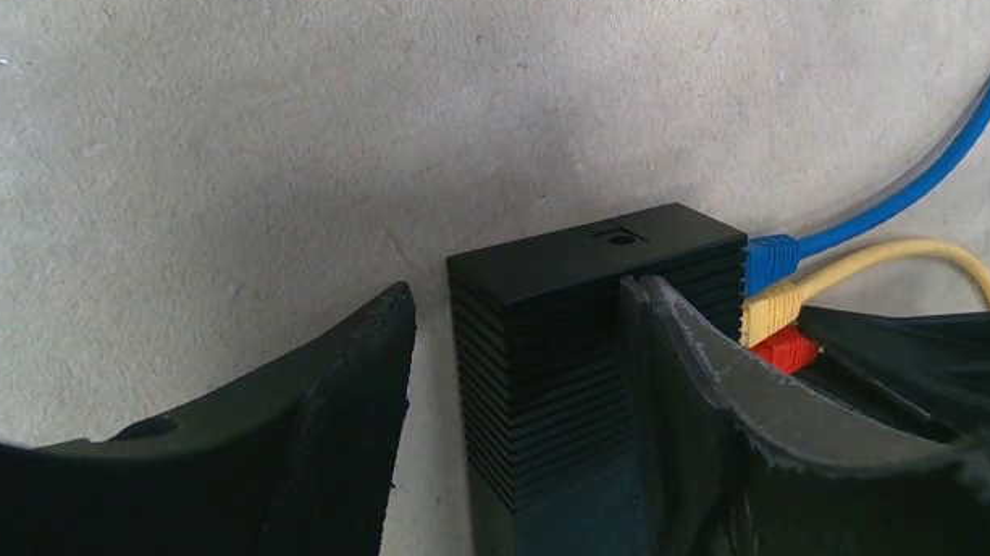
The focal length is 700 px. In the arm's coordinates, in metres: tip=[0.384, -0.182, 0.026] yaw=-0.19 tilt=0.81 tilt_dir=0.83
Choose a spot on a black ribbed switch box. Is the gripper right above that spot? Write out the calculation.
Black ribbed switch box: at (533, 286)
Where the gripper would land: (528, 289)
Offset right in the image ≈ -0.003 m
Offset up in the image ≈ 0.003 m
Image right, in the arm's axes = (cos(yaw), sin(yaw)) = (cos(-0.19), sin(-0.19)) = (0.982, -0.189)
Image up, in the arm's axes = (-sin(yaw), cos(yaw)) = (0.189, 0.982)
Move = offset right × image right + offset up × image up = -0.003 × (0.982, -0.189) + 0.003 × (0.189, 0.982) = (-0.002, 0.004) m
Goal = tip + move = (0.384, -0.182) + (-0.002, 0.004) = (0.382, -0.178) m
Length of the move = √((-0.002)² + 0.004²) = 0.004 m
Lined up (within 0.02 m)? 0.004 < 0.02, so yes
